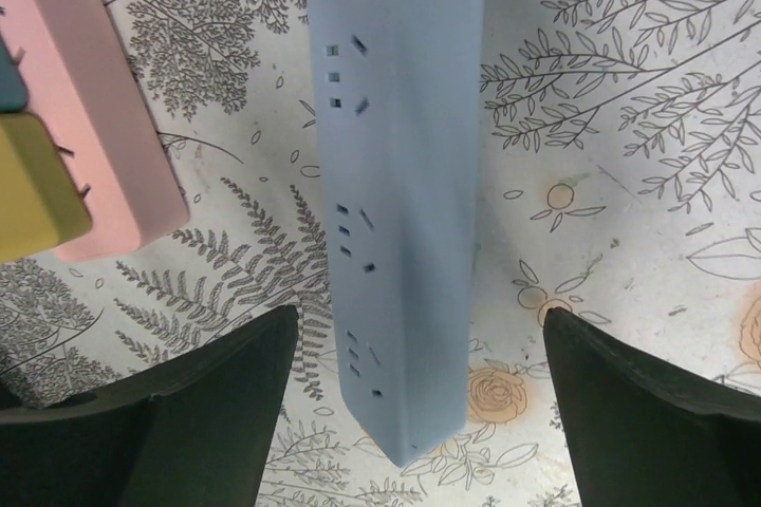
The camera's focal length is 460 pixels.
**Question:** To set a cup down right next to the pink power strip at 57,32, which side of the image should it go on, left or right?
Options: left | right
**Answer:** left

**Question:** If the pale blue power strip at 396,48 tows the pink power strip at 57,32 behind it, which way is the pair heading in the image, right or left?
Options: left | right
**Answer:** right

